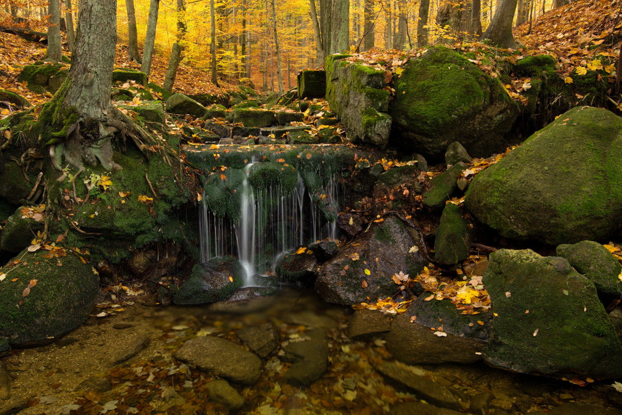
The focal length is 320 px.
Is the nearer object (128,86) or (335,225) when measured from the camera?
(335,225)

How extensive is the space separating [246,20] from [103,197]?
22.2 metres

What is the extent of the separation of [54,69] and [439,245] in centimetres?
1122

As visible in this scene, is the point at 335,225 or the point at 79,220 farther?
the point at 335,225

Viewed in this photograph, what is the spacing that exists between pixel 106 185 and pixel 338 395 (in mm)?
4588

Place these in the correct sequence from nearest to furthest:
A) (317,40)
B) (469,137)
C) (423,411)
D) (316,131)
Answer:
(423,411)
(469,137)
(316,131)
(317,40)

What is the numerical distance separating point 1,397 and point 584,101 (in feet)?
32.2

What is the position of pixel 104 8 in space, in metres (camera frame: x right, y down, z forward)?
(-3.09, -2.97, 4.78)

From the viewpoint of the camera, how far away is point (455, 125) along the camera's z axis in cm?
620

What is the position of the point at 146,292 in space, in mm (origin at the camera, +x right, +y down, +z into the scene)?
(-2706, 1409, 5262)

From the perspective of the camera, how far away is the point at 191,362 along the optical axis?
3.68m

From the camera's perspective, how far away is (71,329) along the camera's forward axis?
4211 millimetres

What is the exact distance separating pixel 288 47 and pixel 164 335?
2555cm

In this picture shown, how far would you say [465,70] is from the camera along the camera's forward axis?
20.4 feet

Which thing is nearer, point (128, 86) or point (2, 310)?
point (2, 310)

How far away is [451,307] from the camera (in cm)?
420

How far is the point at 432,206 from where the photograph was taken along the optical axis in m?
5.80

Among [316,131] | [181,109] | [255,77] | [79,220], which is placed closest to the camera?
[79,220]

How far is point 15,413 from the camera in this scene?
112 inches

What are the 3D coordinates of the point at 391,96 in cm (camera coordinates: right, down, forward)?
(169, -233, 668)

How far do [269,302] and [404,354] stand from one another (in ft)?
7.76

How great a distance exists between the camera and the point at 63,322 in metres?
4.14

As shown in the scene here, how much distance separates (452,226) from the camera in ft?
16.9
